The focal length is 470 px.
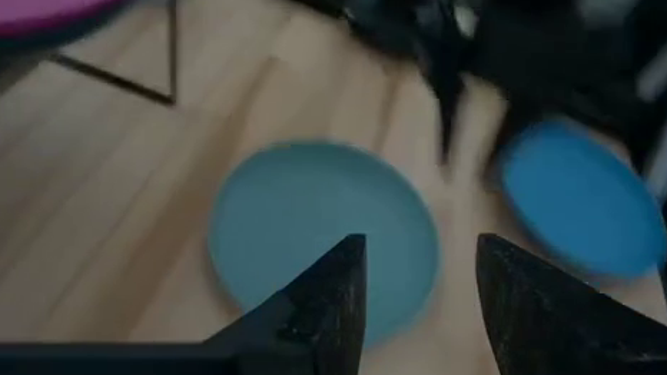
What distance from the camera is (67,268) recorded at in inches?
12.76

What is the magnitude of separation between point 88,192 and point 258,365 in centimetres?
36.2

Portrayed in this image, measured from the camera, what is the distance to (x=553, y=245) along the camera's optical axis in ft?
1.39

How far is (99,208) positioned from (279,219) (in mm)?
129

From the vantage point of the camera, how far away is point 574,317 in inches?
2.49

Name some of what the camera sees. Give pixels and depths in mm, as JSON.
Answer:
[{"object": "teal plate", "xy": [312, 231], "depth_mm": 387}]

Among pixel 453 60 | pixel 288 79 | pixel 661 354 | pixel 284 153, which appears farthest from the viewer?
pixel 288 79

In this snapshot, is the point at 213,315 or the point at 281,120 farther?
the point at 281,120

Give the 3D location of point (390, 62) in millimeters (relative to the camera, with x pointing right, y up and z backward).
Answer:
(70, 154, -561)

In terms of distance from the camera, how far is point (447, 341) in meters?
0.36

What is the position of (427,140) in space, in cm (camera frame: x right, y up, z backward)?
(10.2, 5.0, -49.4)

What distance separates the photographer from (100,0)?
21.1 centimetres

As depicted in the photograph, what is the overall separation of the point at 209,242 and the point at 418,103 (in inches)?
11.52

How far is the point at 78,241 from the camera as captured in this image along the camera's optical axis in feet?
1.10

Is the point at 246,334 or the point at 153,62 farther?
the point at 153,62

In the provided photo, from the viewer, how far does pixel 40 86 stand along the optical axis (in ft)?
1.33

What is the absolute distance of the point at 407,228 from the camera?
41.3 centimetres

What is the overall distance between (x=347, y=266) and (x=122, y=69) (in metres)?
0.42
